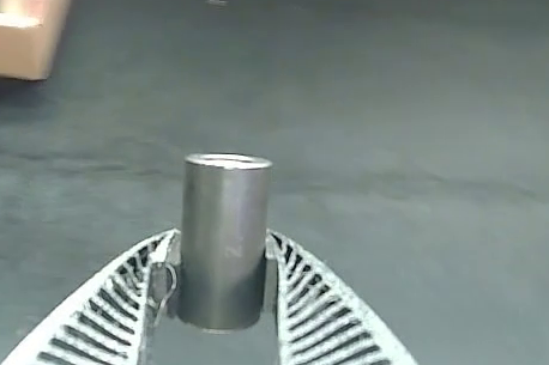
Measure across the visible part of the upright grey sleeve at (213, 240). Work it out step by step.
True size ≈ 1.8 cm
Opposite edges: (181, 237), (264, 246)
Size in the image = √((264 − 181)² + (246 − 237)²) = 83 px
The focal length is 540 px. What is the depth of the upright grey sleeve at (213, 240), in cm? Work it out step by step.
Depth = focal length × true size ÷ size in the image = 540 × 1.8 ÷ 83 = 11.7 cm
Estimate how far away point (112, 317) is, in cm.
9.8
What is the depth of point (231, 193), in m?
0.12
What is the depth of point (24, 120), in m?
0.28
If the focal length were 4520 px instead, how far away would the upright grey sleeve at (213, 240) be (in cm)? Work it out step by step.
Depth = focal length × true size ÷ size in the image = 4520 × 1.8 ÷ 83 = 98.0 cm
